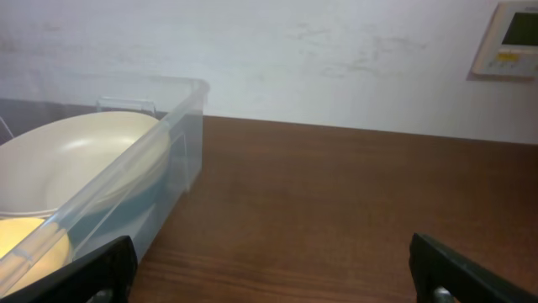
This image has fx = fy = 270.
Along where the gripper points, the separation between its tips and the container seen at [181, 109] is 0.221 metres.
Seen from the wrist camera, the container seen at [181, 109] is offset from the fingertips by 0.095 metres to the left.
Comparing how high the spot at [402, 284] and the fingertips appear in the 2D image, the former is lower.
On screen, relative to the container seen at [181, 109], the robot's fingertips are lower.
